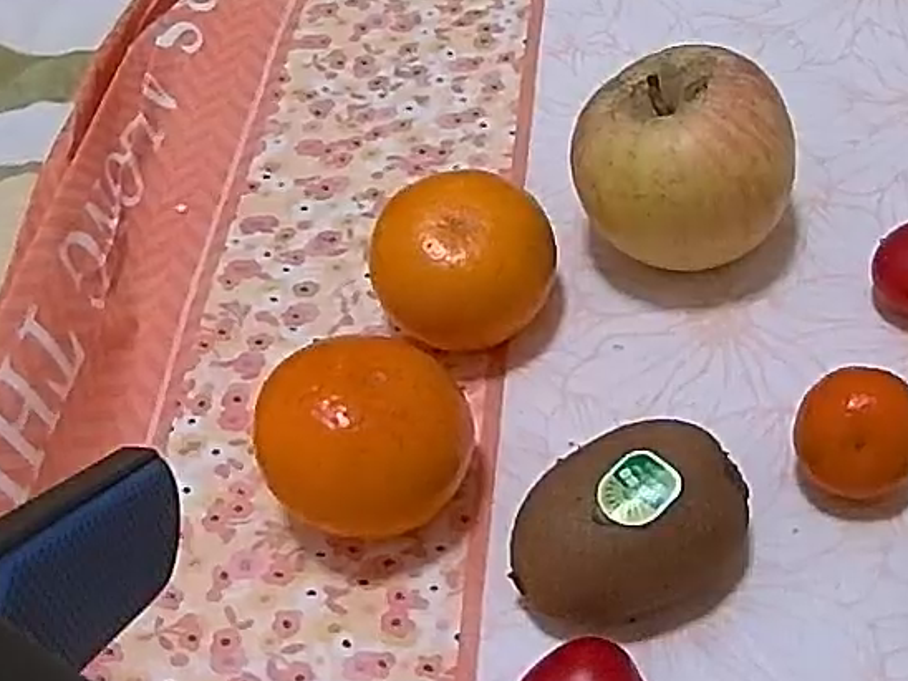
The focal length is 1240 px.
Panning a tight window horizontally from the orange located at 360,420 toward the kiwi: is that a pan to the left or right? right
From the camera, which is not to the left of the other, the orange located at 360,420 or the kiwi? the kiwi
